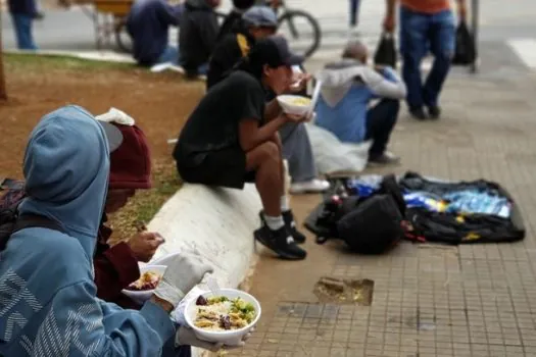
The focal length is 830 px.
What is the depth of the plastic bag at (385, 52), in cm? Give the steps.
Edge pixels: (385, 32), (385, 65)
Actual span ≈ 37.0 cm
Span in the image = 65 - 32 = 33 px
Depth = focal length × actual span / span in the image = 830 × 37.0 / 33 = 930.6 cm
